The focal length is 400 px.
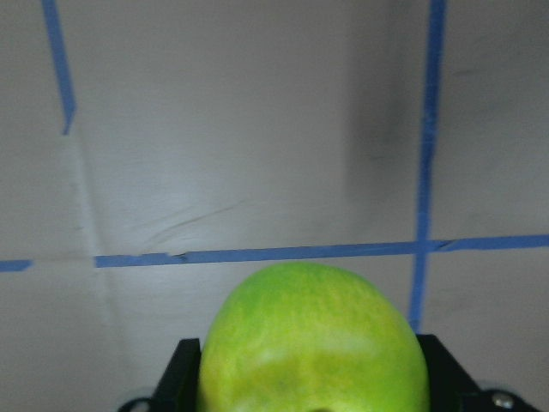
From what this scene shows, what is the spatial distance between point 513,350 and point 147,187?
0.31 meters

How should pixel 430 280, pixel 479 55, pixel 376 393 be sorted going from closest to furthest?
pixel 376 393 → pixel 479 55 → pixel 430 280

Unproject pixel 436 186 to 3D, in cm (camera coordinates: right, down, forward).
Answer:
(10.9, -1.2, 27.6)

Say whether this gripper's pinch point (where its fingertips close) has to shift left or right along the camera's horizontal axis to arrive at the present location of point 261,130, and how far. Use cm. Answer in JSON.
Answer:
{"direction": "left", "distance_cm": 2.3}

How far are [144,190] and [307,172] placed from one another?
0.12 metres

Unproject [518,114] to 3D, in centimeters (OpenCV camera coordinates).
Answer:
(15.6, -5.8, 25.8)

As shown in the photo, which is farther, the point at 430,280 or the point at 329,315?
the point at 430,280

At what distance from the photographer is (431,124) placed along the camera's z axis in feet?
0.86

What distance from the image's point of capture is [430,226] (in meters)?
0.28

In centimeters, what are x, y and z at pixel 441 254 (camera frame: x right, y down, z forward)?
(11.9, 3.8, 29.2)

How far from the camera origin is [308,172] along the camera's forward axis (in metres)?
0.28

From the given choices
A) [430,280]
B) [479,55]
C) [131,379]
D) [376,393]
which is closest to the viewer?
[376,393]

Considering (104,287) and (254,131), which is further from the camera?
(104,287)

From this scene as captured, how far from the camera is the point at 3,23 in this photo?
0.834 feet

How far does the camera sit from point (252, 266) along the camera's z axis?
30.3 centimetres

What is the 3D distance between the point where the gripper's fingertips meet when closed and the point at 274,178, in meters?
0.14

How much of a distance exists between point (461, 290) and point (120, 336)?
0.903ft

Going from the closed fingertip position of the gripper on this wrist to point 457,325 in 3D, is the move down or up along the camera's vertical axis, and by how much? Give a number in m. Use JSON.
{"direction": "down", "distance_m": 0.036}

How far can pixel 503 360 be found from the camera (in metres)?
0.32

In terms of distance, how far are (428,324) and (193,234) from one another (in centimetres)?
19.6

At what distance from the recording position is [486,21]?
0.24 m

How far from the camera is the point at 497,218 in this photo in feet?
0.92

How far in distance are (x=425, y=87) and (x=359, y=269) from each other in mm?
136

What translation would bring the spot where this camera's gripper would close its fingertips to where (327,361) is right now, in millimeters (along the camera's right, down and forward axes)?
(4, -12, -39)

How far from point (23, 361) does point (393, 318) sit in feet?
1.14

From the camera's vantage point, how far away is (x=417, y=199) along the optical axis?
0.916ft
